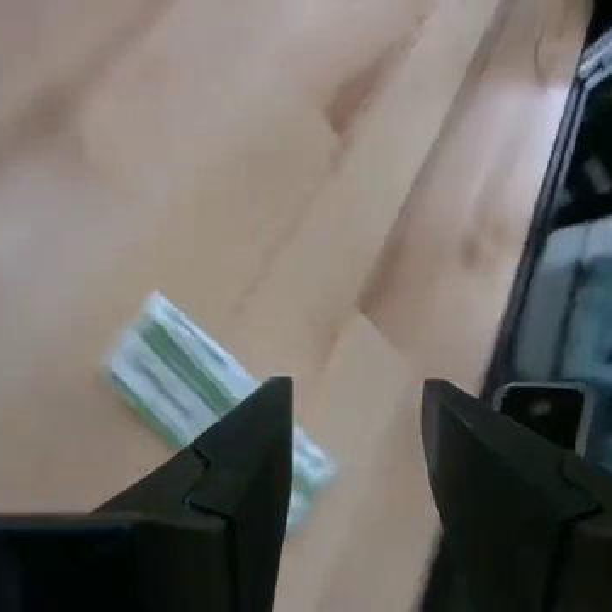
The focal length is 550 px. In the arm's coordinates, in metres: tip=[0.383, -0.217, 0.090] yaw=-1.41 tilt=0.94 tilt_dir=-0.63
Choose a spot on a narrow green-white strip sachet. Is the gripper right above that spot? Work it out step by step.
Narrow green-white strip sachet: at (179, 376)
Spot straight below the gripper: (155, 422)
Gap right in the picture ≈ 0.007 m
Gap up in the picture ≈ 0.015 m
Picture right, in the arm's axes = (cos(yaw), sin(yaw)) = (cos(-1.41), sin(-1.41)) = (0.160, -0.987)
Picture up, in the arm's axes = (-sin(yaw), cos(yaw)) = (0.987, 0.160)
Move = gap right × picture right + gap up × picture up = 0.007 × (0.160, -0.987) + 0.015 × (0.987, 0.160) = (0.016, -0.005) m
Target = tip + move = (0.383, -0.217) + (0.016, -0.005) = (0.399, -0.222) m
Length of the move = √(0.016² + (-0.005)²) = 0.017 m
Lined up (within 0.02 m)? 0.017 < 0.02, so yes
